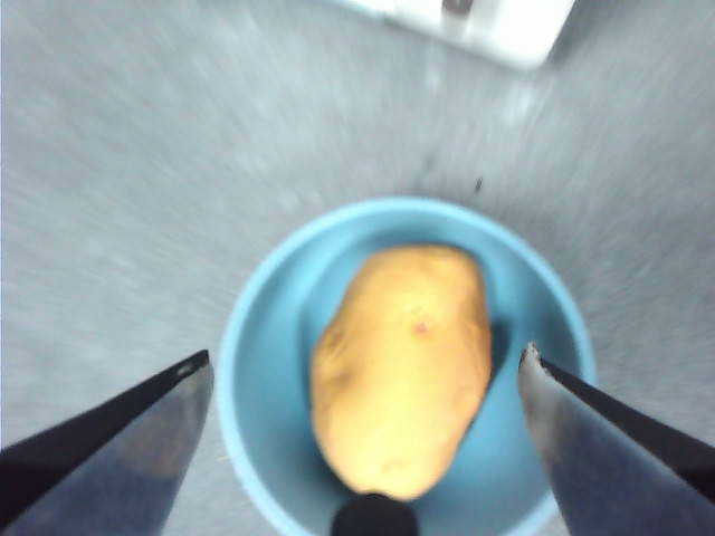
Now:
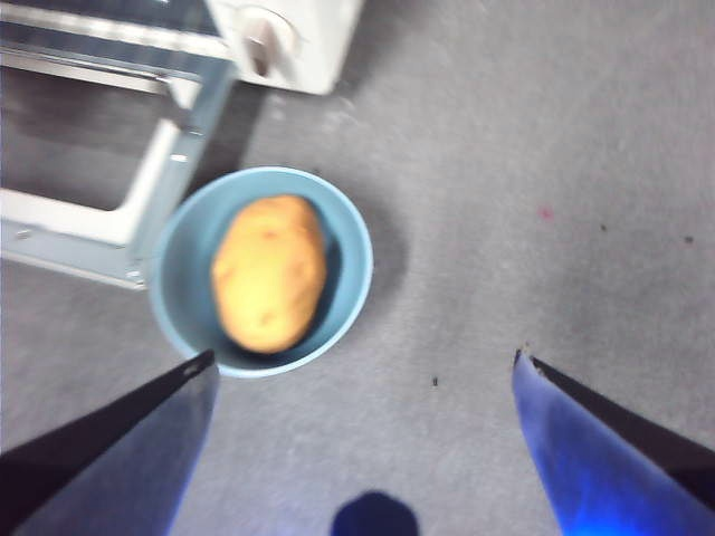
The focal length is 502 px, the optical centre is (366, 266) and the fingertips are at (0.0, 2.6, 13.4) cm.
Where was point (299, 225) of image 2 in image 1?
[470, 318]
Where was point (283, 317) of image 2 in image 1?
[421, 467]
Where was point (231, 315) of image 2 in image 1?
[336, 445]
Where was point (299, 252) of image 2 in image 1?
[464, 370]
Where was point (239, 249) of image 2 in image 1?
[368, 343]
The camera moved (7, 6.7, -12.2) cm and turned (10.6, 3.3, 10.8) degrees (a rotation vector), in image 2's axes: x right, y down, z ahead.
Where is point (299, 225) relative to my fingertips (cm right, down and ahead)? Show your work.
Same point in image 1: (470, 318)
Lens distortion: small
With the camera's turn undone = (470, 318) rotated by (-10.6, -3.3, -10.8) degrees = (460, 395)
Disparity in y = 395 − 225 = 170 px
Pixels from centre = 395 − 266 = 129 px
Depth = (focal length × move down − pixels from centre × move ahead) / disparity = (502 × 6.7 − 129 × (-12.2)) / 170 = (3363.4 − (-1573.8)) / 170 = 4937.2 / 170 = 29.0 cm
Right of the camera = (x − centre x) × depth / focal length = (299 − 366) × 29.0 / 502 = -3.9 cm
Down from the camera = (y − centre y) × depth / focal length = (225 − 266) × 29.0 / 502 = -2.4 cm
Offset = (right, down, depth) − fingertips = (-3.9, -2.4, 29.0) − (0.0, 2.6, 13.4) = (-3.9, -5.0, 15.6) cm
Between the fingers? no
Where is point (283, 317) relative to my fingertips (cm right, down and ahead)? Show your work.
Same point in image 1: (421, 467)
Lens distortion: small
With the camera's turn undone = (421, 467) rotated by (-10.6, -3.3, -10.8) degrees = (445, 569)
Disparity in y = 569 − 317 = 252 px
Pixels from centre = 569 − 266 = 303 px
Depth = (focal length × move down − pixels from centre × move ahead) / disparity = (502 × 6.7 − 303 × (-12.2)) / 252 = (3363.4 − (-3696.6)) / 252 = 7060 / 252 = 28.0 cm
Right of the camera = (x − centre x) × depth / focal length = (283 − 366) × 28.0 / 502 = -4.6 cm
Down from the camera = (y − centre y) × depth / focal length = (317 − 266) × 28.0 / 502 = 2.8 cm
Offset = (right, down, depth) − fingertips = (-4.6, 2.8, 28.0) − (0.0, 2.6, 13.4) = (-4.6, 0.2, 14.6) cm
Between the fingers? no
